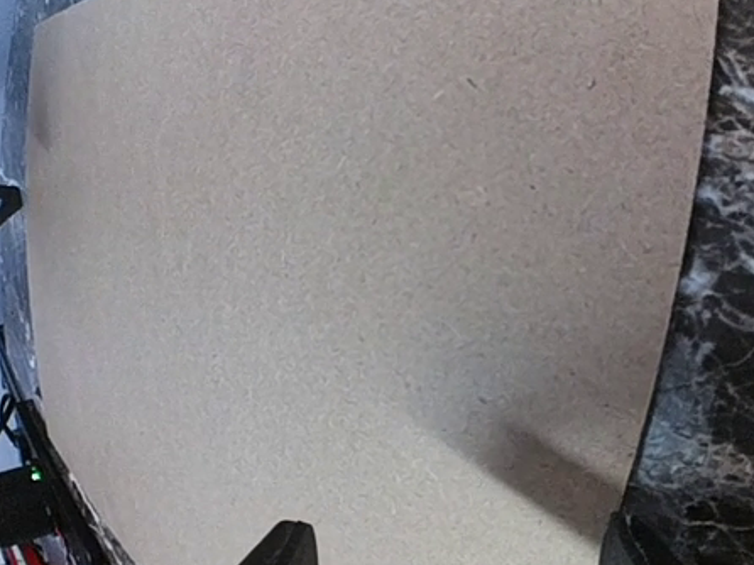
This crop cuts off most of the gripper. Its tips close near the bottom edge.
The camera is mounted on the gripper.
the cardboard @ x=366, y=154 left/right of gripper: left
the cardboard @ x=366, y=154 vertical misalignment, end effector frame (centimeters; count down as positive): -5.4
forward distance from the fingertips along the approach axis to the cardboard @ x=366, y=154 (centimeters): 5.7
